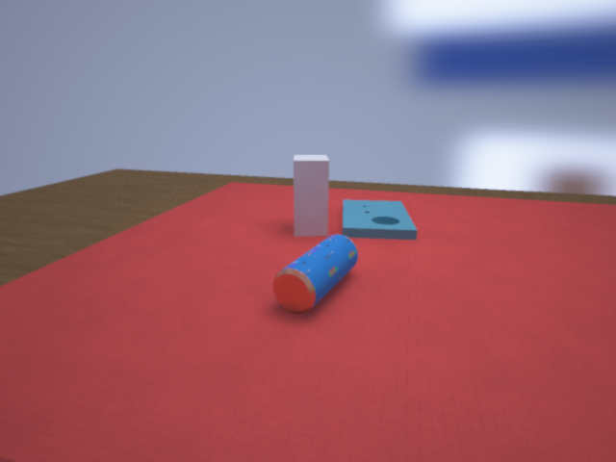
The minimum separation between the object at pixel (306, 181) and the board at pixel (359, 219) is 1 inch.
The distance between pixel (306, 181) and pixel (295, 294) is 10 inches.
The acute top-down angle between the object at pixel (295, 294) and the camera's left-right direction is 62°.
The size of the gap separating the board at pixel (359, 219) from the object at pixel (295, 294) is 5 inches.
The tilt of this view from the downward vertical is 71°.
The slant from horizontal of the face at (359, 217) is 0°.
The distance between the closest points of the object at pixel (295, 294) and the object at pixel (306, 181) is 5 inches.
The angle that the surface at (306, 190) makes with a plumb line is 0°.
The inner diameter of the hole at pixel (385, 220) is 2 inches.
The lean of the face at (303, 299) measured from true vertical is 0°.
